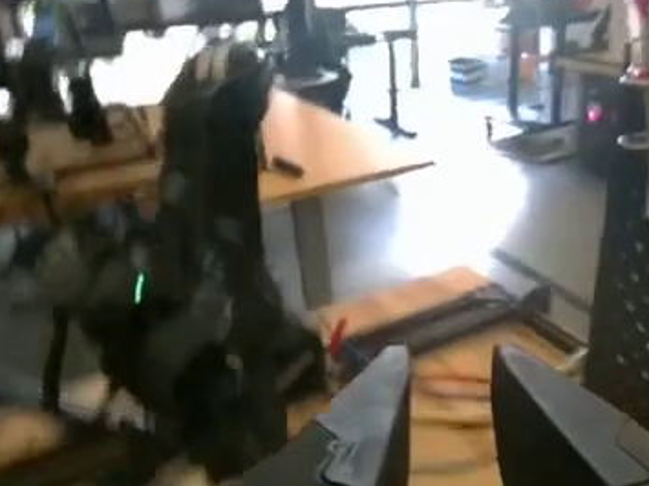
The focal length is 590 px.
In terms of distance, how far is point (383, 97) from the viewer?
4.726m

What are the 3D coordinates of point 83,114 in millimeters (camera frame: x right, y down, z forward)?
(-787, -426, 2129)

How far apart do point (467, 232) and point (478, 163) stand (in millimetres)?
1105

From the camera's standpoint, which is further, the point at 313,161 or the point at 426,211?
the point at 426,211

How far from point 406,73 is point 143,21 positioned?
6.490 ft

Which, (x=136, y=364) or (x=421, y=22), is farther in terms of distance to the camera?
(x=421, y=22)

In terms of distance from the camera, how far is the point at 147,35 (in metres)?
3.694

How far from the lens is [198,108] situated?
0.549 meters

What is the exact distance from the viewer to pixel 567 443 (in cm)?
6.4

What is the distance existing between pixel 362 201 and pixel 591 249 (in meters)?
1.387

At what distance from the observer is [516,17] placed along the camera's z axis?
4093 mm

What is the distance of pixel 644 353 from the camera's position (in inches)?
16.91

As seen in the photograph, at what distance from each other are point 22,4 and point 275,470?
3.361 metres

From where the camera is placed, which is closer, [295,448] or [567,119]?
[295,448]

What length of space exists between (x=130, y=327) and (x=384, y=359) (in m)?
0.370

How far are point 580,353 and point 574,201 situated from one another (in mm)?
2856

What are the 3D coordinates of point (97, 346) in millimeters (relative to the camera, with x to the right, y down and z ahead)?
(-158, 74, 446)

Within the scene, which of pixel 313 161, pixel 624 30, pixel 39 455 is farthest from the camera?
pixel 624 30

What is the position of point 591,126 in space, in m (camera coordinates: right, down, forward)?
(1.666, -0.732, 3.541)

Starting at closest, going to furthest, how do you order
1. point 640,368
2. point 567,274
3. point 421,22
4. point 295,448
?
point 295,448 < point 640,368 < point 567,274 < point 421,22

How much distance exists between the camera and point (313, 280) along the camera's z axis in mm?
2243

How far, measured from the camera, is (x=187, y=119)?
0.550m

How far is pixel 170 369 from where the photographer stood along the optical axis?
41.9 centimetres
